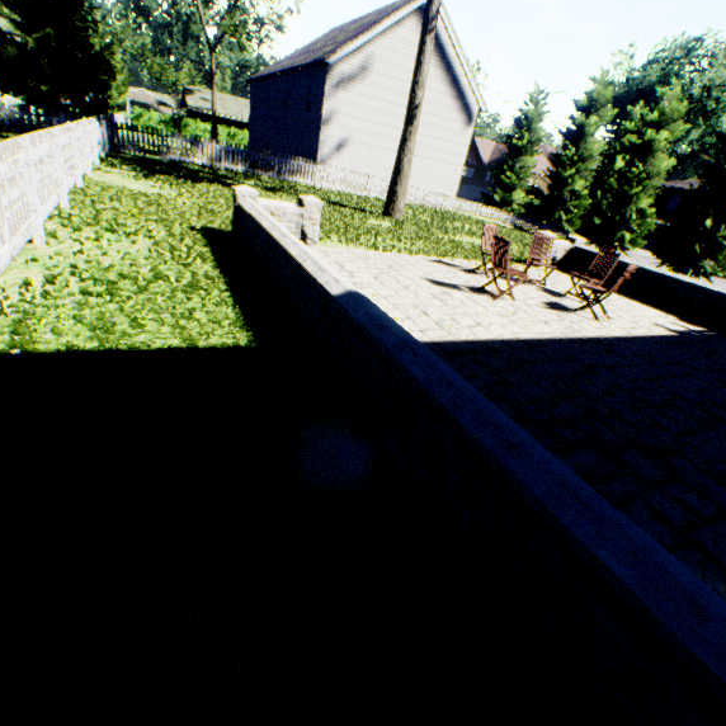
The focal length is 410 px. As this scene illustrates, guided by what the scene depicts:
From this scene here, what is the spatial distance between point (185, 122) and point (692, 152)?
243ft

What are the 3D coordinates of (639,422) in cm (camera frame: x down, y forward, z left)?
(65, 440, -305)

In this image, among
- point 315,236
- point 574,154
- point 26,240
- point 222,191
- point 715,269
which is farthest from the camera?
point 574,154

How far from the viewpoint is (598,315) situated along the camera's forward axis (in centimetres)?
836

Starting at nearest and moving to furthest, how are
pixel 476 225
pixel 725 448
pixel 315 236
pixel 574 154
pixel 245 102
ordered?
pixel 725 448 < pixel 315 236 < pixel 476 225 < pixel 574 154 < pixel 245 102

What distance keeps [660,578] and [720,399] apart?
5.46 m

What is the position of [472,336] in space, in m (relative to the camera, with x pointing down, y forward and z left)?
(-0.37, 5.86, -1.60)

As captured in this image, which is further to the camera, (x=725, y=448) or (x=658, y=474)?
(x=725, y=448)

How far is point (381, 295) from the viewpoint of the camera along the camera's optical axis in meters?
6.87

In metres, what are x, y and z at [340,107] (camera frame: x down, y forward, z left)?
(-14.12, 22.66, 1.20)

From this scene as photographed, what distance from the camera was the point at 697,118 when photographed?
58.7m

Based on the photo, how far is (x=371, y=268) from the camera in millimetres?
8391

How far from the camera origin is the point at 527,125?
33641mm

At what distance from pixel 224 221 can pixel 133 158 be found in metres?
13.1

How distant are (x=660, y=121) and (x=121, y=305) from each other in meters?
31.9

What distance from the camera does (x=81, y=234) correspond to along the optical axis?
6895mm

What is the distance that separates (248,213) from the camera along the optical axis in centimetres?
722

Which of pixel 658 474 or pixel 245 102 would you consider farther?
pixel 245 102

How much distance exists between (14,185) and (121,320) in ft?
9.12

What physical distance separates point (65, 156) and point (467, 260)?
9.60 meters

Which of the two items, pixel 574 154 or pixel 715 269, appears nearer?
pixel 715 269

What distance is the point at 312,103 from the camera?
77.6 feet

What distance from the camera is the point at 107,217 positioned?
8.10 meters
